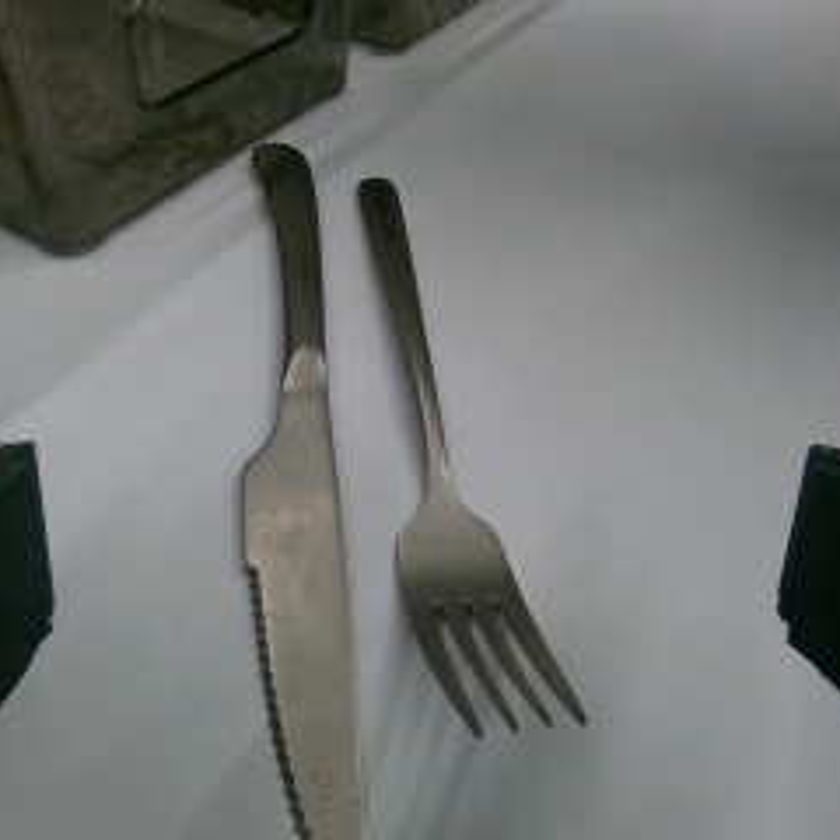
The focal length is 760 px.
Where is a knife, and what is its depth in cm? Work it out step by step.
Pixel: (292, 502)
Opposite edges: (245, 497), (336, 490)
Size in the image = sqrt((336 - 245)^2 + (497 - 490)^2) = 91 px
Real size ≈ 2.0 cm
Depth = focal length * real size / size in the image = 760 * 2.0 / 91 = 16.7 cm
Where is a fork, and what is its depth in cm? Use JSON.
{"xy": [463, 596], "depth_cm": 15.2}
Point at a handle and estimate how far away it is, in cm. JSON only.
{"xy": [376, 190], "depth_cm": 25.0}
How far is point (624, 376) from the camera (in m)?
0.20
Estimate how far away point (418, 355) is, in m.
0.20
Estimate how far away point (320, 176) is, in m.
0.26
